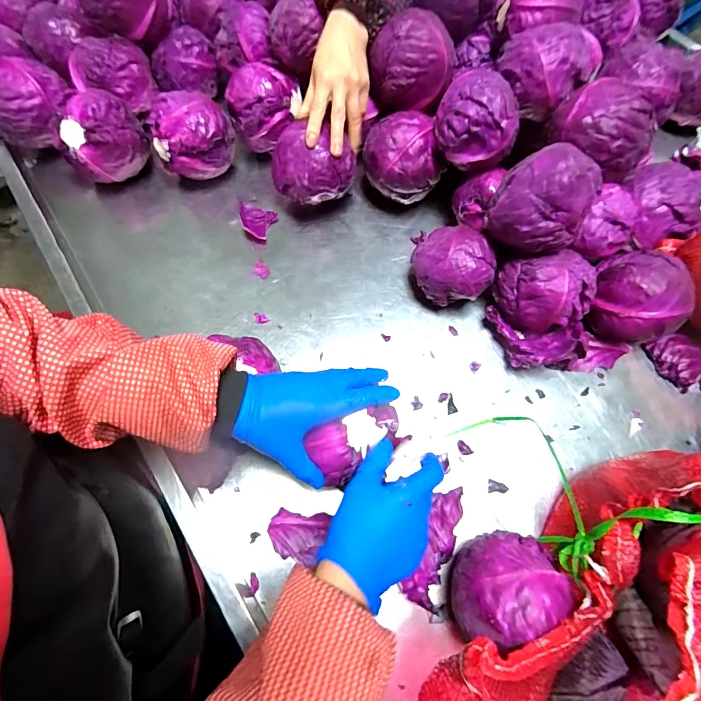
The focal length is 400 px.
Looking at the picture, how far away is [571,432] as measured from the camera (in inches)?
18.80

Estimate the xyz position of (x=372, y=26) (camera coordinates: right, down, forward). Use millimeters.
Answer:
(27, -400, 488)

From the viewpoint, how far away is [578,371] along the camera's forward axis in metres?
0.506

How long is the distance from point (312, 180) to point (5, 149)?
1.604 feet

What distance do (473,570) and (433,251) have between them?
34.4 centimetres

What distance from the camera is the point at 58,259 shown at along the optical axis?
1.750ft

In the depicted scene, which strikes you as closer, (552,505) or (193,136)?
(552,505)

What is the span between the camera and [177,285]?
0.553 meters

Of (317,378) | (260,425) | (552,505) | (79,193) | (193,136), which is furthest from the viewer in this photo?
(79,193)

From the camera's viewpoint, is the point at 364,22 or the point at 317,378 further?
the point at 364,22

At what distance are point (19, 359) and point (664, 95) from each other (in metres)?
0.807

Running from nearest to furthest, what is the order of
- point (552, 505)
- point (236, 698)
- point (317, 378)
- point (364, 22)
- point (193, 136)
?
point (236, 698) < point (317, 378) < point (552, 505) < point (364, 22) < point (193, 136)

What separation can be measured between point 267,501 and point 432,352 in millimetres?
275

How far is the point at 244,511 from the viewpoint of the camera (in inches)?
18.02

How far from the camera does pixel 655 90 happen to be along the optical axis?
549mm

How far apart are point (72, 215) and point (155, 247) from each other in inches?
5.77

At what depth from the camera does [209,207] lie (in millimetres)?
626

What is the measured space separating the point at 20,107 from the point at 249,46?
13.29 inches

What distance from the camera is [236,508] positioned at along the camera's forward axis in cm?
45.8

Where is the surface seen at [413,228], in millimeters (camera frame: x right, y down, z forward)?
(95, -182, 591)

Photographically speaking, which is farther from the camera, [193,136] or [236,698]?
[193,136]

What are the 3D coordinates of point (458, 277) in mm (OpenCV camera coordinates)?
(128, -87, 471)

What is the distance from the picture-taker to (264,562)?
0.436 meters
